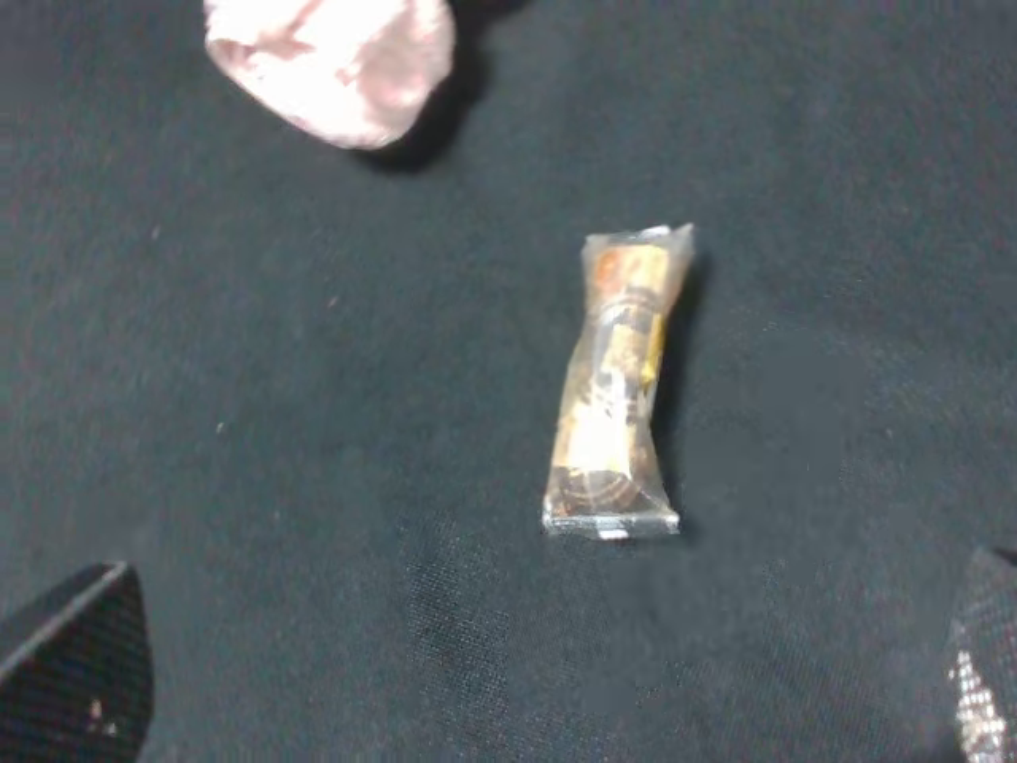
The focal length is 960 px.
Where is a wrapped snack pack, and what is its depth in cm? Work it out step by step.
Location: (618, 383)
Edges: (609, 539), (625, 233)
Size in pixels = sqrt((625 - 609)^2 + (539 - 233)^2) = 306 px
Physical size ≈ 12.9 cm
Depth = focal length * physical size / size in pixels = 960 * 12.9 / 306 = 40.5 cm
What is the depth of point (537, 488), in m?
0.408
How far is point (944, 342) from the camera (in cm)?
41.7
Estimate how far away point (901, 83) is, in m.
0.449
